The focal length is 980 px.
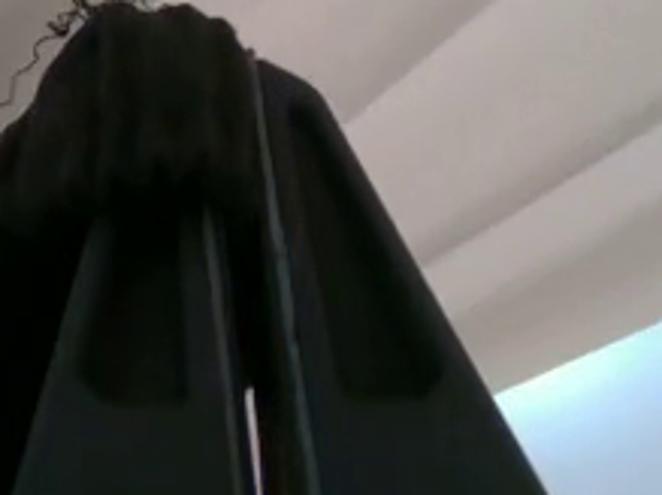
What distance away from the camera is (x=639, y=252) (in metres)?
0.902

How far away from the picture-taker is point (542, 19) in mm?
657

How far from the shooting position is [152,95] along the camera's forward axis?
0.358 ft

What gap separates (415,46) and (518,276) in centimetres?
32.5

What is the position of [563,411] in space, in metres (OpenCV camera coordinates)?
(0.217, 0.156, 1.038)

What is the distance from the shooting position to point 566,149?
774mm

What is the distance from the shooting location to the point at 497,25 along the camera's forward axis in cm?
65.8

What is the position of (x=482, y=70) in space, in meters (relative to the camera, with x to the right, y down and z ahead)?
(0.100, -0.122, 0.696)

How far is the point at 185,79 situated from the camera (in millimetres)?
109

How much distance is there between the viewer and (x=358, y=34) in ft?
2.169

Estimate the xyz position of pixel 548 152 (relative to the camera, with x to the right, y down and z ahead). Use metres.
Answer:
(0.158, -0.074, 0.778)

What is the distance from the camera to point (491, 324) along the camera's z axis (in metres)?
1.003

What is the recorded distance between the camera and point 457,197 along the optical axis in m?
0.827
